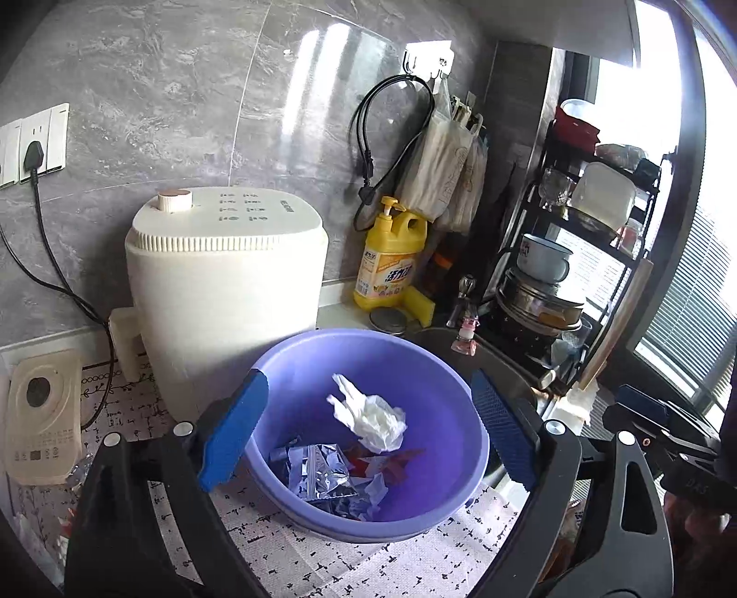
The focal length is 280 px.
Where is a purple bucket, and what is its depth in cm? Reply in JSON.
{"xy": [464, 416], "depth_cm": 22.5}
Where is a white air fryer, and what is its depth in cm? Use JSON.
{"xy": [225, 275], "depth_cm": 19.4}
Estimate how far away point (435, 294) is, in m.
0.715
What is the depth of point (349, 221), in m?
0.549
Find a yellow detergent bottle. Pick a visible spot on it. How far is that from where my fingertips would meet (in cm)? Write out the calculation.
Where the fingertips would meet: at (367, 369), depth ≈ 13.1 cm
Yellow detergent bottle: at (391, 263), depth ≈ 57.1 cm
Ahead = object depth - fingertip depth = 57.1 - 13.1 = 44.0 cm
Right of the fingertips ≈ 4.9 cm
Down from the fingertips ≈ -9.9 cm
Distance = √(ahead² + right² + down²) = √(44.0² + 4.9² + (-9.9)²) = 45.4 cm
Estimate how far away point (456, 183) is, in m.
0.554
